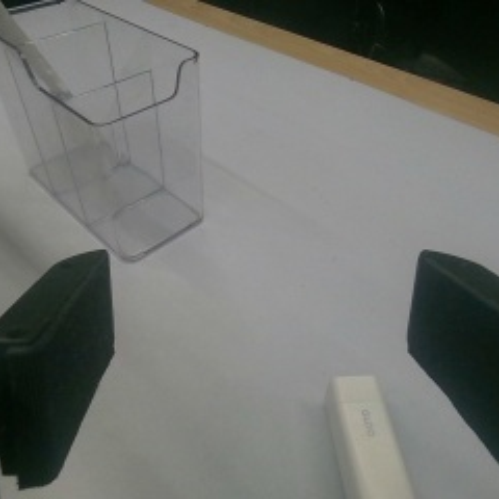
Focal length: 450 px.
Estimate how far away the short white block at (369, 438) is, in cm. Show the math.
Actual size ≈ 2.2 cm
Edge pixels: (336, 448), (394, 432)
Size in the image = √((394 − 336)² + (448 − 432)²) = 60 px
Distance = focal length × actual size ÷ size in the image = 450 × 2.2 ÷ 60 = 16.5 cm
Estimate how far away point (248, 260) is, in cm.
25.6
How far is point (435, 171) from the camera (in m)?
0.32
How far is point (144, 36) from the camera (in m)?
0.24
